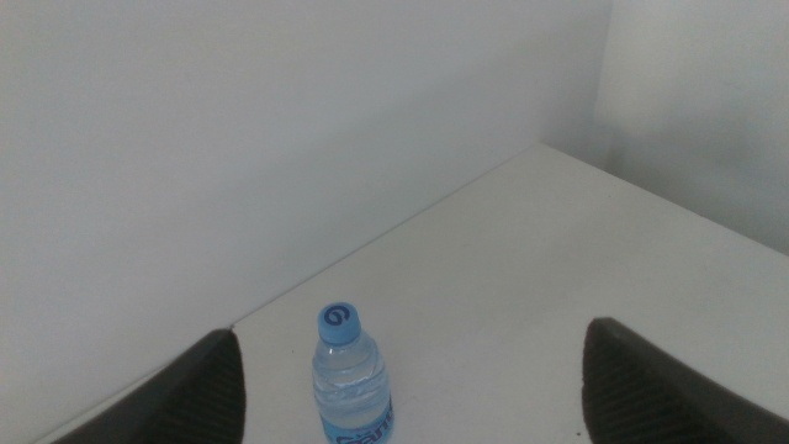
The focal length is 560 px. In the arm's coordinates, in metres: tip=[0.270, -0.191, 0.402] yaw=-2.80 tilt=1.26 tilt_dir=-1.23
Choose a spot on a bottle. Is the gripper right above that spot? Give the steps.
Bottle: pixel (351, 389)
Spot straight below the gripper: below the picture
Gap right in the picture ≈ -0.044 m
Gap up in the picture ≈ 0.183 m
Picture right, in the arm's axes = (cos(yaw), sin(yaw)) = (cos(-2.80), sin(-2.80)) = (-0.942, -0.335)
Picture up, in the arm's axes = (-sin(yaw), cos(yaw)) = (0.335, -0.942)
Move = gap right × picture right + gap up × picture up = -0.044 × (-0.942, -0.335) + 0.183 × (0.335, -0.942) = (0.103, -0.158) m
Target = tip + move = (0.270, -0.191) + (0.103, -0.158) = (0.373, -0.349) m
Distance to move = √(0.103² + (-0.158)²) = 0.189 m
Lined up (within 0.02 m)? 0.189 ≥ 0.02, so no
